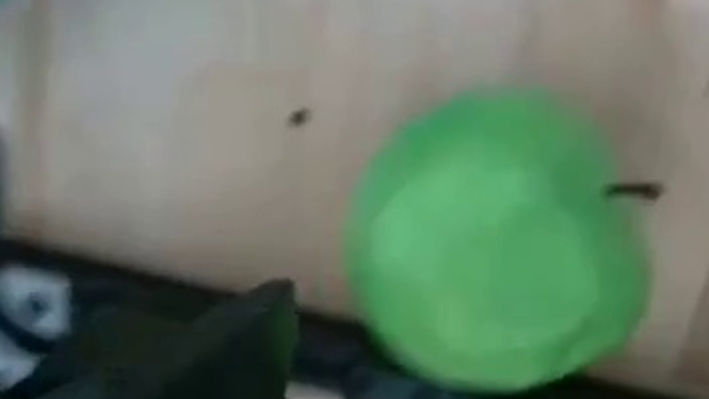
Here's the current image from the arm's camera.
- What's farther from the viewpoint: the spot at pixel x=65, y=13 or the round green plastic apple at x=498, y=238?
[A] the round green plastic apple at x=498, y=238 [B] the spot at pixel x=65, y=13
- B
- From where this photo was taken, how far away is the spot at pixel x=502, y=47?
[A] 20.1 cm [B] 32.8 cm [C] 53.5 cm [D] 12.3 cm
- A
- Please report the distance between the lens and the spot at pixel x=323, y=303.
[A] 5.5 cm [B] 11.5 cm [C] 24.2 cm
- C
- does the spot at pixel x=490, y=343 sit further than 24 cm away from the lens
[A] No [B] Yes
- A
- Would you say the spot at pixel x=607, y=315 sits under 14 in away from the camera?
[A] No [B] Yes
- B
